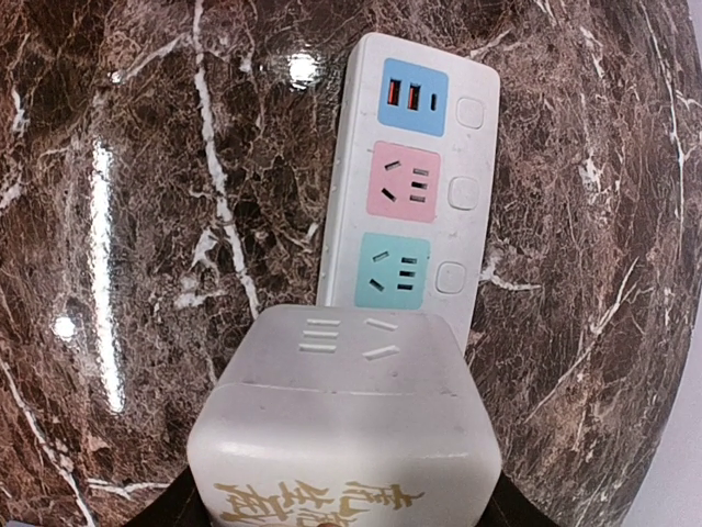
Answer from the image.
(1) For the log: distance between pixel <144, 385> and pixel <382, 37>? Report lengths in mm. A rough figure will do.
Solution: About 219 mm
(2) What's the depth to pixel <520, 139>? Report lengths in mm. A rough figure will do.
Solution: About 212 mm
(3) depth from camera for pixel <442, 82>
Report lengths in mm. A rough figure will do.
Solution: About 165 mm
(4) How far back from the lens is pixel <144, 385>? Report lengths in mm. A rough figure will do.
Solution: About 183 mm
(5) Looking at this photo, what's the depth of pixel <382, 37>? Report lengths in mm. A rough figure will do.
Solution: About 155 mm
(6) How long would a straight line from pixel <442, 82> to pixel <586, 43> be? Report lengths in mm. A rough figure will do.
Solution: About 173 mm
